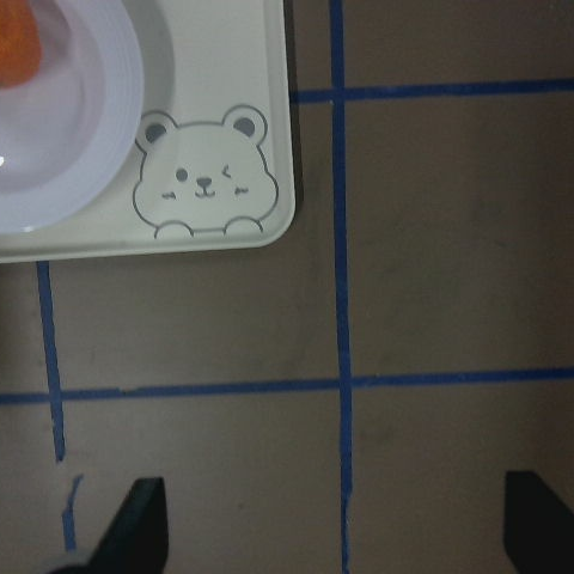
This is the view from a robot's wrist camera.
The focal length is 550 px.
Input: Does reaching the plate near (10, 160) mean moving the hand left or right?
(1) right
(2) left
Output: 2
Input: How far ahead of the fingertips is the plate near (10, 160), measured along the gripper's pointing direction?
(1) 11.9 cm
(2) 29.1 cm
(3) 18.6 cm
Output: 2
